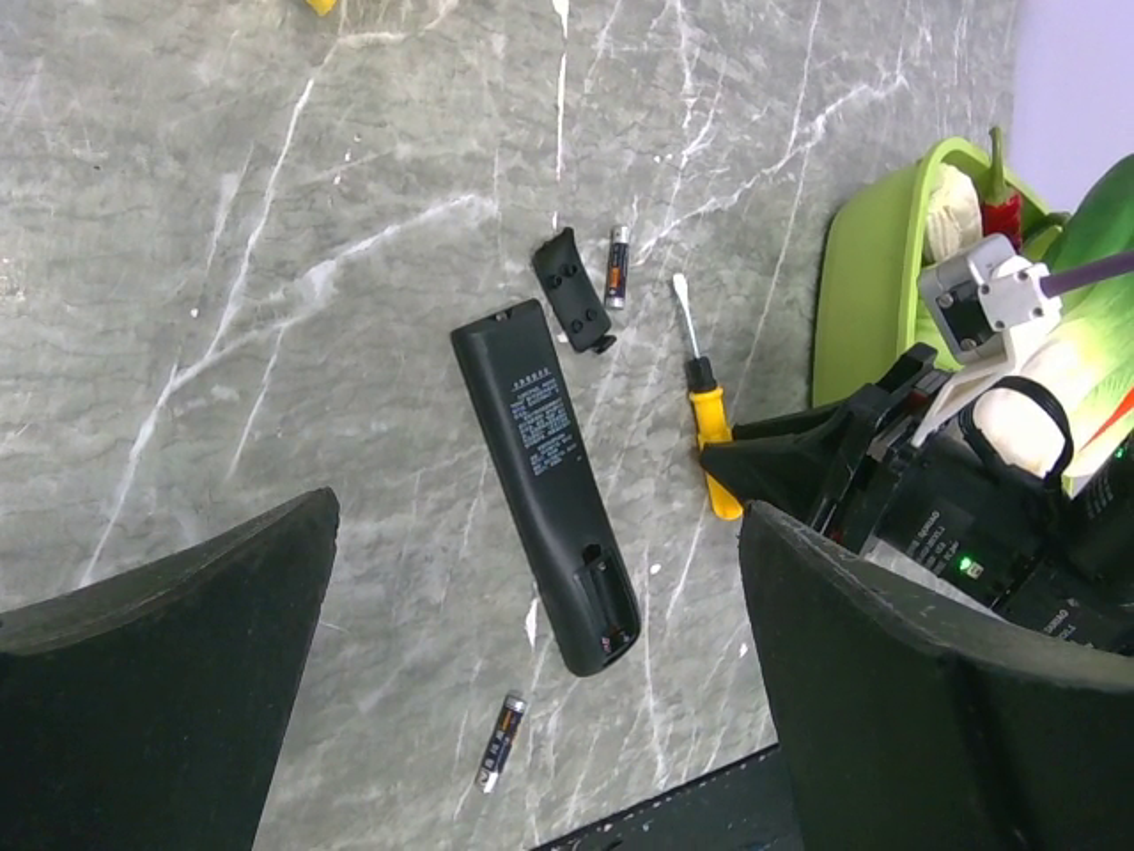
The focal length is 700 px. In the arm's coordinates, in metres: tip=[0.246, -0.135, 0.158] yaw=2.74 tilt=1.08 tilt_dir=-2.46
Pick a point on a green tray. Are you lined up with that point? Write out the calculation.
Green tray: at (851, 284)
Going straight down, the gripper lands at: (293, 477)
Offset right in the picture ≈ 0.343 m
Offset up in the picture ≈ 0.118 m
Picture right, in the arm's axes = (cos(yaw), sin(yaw)) = (cos(2.74), sin(2.74)) = (-0.920, 0.391)
Picture up, in the arm's axes = (-sin(yaw), cos(yaw)) = (-0.391, -0.920)
Move = offset right * picture right + offset up * picture up = 0.343 * (-0.920, 0.391) + 0.118 * (-0.391, -0.920) = (-0.362, 0.026) m
Target = tip + move = (0.246, -0.135) + (-0.362, 0.026) = (-0.116, -0.109) m
Length of the move = sqrt((-0.362)^2 + 0.026^2) = 0.363 m
Lined up (within 0.02 m)? 0.363 >= 0.02, so no
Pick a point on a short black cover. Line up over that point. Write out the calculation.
Short black cover: at (569, 289)
Going straight down, the gripper lands at: (293, 477)
Offset right in the picture ≈ 0.129 m
Offset up in the picture ≈ 0.088 m
Picture right, in the arm's axes = (cos(yaw), sin(yaw)) = (cos(2.74), sin(2.74)) = (-0.920, 0.391)
Picture up, in the arm's axes = (-sin(yaw), cos(yaw)) = (-0.391, -0.920)
Move = offset right * picture right + offset up * picture up = 0.129 * (-0.920, 0.391) + 0.088 * (-0.391, -0.920) = (-0.153, -0.031) m
Target = tip + move = (0.246, -0.135) + (-0.153, -0.031) = (0.093, -0.166) m
Length of the move = sqrt((-0.153)^2 + (-0.031)^2) = 0.156 m
Lined up before the move (within 0.02 m)? 0.156 >= 0.02, so no
